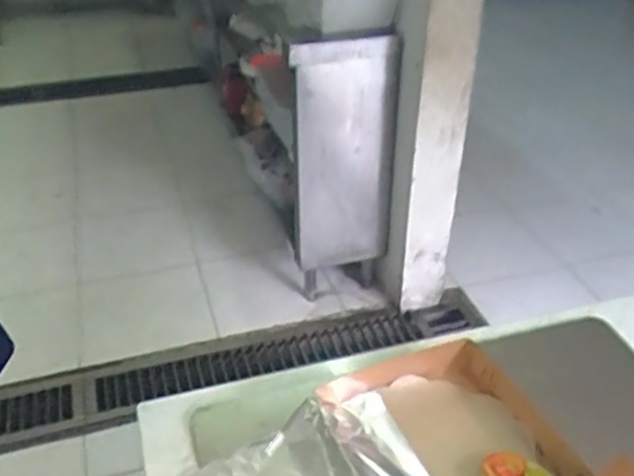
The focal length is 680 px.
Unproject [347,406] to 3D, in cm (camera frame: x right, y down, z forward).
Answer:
(3.7, 20.3, 81.6)

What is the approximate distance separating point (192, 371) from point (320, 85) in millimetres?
877

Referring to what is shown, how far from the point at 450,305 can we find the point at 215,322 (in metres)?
0.753

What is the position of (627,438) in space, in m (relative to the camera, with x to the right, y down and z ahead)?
(0.371, 0.240, 0.812)

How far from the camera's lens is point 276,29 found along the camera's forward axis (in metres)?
1.737

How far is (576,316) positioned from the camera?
40.43 inches

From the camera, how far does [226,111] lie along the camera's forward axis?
8.497 ft

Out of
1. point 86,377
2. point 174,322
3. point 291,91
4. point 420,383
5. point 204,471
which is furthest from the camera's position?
point 174,322

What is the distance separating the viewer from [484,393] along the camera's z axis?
0.850 metres

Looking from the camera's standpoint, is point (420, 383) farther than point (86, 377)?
No

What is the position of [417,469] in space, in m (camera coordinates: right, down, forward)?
(0.114, 0.260, 0.765)

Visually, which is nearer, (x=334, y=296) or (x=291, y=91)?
(x=291, y=91)

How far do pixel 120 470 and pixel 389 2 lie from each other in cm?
132.0

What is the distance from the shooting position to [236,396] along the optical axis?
863 mm

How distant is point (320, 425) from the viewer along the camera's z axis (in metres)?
0.759

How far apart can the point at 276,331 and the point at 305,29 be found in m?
0.884

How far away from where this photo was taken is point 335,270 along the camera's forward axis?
89.00 inches

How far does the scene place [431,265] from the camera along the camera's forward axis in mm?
2107

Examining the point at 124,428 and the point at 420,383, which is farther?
the point at 124,428

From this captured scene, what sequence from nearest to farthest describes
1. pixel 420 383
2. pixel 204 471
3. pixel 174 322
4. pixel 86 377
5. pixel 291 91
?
pixel 204 471 < pixel 420 383 < pixel 291 91 < pixel 86 377 < pixel 174 322

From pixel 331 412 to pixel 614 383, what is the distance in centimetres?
36.2

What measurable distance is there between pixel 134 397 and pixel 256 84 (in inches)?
38.35

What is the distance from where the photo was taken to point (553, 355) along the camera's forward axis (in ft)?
3.027
